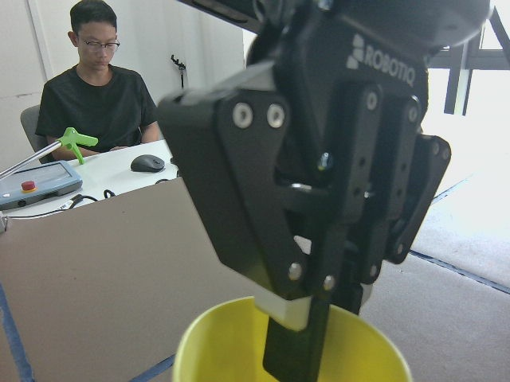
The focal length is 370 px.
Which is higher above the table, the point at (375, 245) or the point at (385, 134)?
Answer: point at (385, 134)
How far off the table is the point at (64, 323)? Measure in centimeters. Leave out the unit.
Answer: 0.0
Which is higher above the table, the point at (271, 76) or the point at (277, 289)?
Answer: point at (271, 76)
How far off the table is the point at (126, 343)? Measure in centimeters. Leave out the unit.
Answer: 0.0
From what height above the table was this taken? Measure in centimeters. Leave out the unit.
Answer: 25.1
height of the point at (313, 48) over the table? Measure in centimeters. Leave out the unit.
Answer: 24.7
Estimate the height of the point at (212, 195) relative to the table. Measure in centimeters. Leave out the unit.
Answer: 21.2
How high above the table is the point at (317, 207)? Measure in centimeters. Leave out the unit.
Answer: 20.2
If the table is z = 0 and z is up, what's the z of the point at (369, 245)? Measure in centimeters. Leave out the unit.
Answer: 17.8
